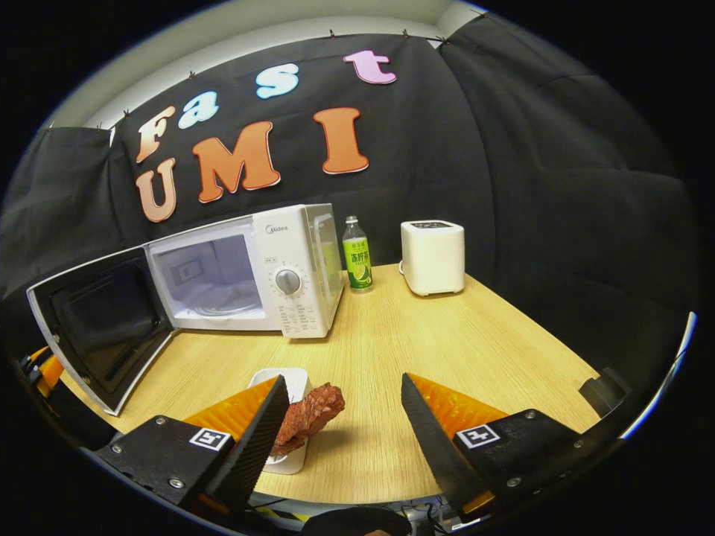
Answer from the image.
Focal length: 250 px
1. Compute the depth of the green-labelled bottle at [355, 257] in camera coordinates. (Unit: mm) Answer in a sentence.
Relative to the camera, the green-labelled bottle at [355, 257] sits at a depth of 572 mm.
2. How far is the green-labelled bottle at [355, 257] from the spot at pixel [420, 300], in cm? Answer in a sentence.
The segment joining the green-labelled bottle at [355, 257] and the spot at pixel [420, 300] has a length of 19.4 cm.
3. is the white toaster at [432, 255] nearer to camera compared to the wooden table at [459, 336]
No.
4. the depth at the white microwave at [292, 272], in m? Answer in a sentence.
In this image, the depth of the white microwave at [292, 272] is roughly 0.344 m.
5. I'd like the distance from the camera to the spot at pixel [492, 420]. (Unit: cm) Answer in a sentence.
From the viewpoint of this photo, the spot at pixel [492, 420] is 6.9 cm away.
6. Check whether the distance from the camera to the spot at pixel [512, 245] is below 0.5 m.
No.
